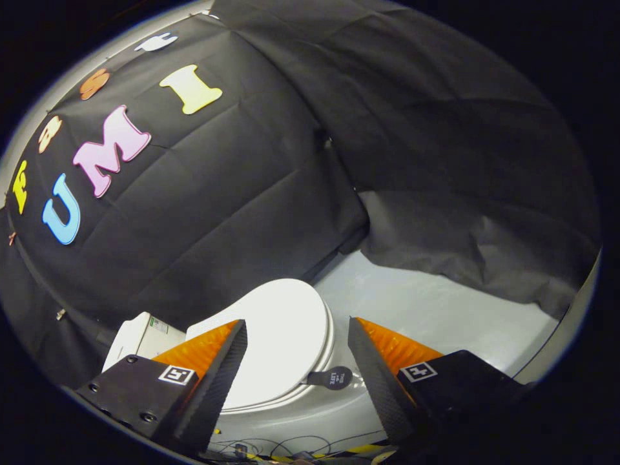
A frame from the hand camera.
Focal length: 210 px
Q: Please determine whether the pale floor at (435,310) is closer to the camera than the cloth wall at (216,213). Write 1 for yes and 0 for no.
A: 1
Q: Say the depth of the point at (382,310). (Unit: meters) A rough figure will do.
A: ~0.69 meters
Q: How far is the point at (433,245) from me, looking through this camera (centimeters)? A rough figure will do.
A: ~72 centimeters
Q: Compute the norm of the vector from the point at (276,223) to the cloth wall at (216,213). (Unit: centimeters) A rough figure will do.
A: ~27 centimeters
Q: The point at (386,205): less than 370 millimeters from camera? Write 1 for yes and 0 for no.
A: 0
